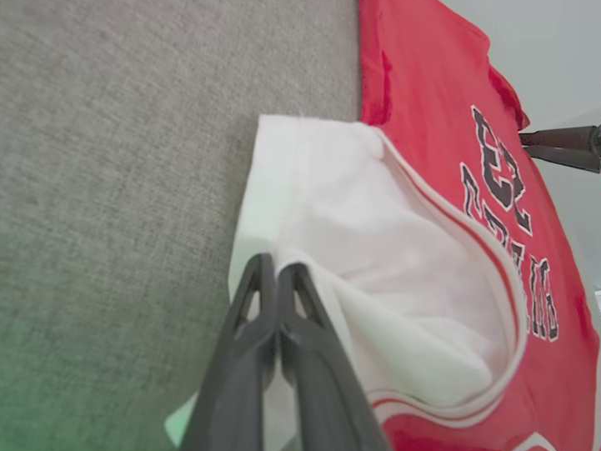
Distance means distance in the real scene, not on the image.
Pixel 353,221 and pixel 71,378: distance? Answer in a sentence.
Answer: Pixel 353,221 and pixel 71,378 are 3.2 inches apart.
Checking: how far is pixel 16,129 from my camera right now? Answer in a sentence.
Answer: The scene depth at pixel 16,129 is 3.4 inches.
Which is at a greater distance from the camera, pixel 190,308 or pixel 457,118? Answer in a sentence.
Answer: Of the pair pixel 190,308 and pixel 457,118, the one farther out is pixel 457,118.
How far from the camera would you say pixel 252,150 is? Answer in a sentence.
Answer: From where the picture was taken, pixel 252,150 is about 5.1 inches away.
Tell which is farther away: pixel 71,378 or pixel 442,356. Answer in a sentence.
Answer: Between pixel 442,356 and pixel 71,378, the one that lies farther from the camera is pixel 442,356.
